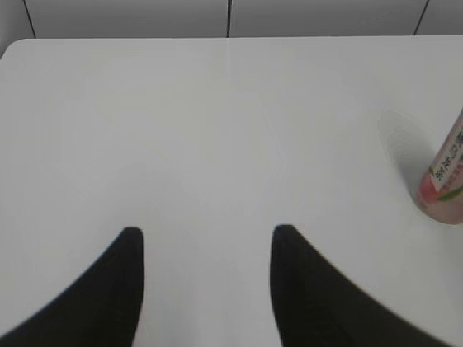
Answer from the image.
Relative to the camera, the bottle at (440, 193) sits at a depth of 43.3 cm.
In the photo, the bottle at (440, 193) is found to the right of the gripper.
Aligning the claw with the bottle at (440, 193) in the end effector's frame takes 25.0 cm to the right and 13.6 cm down.
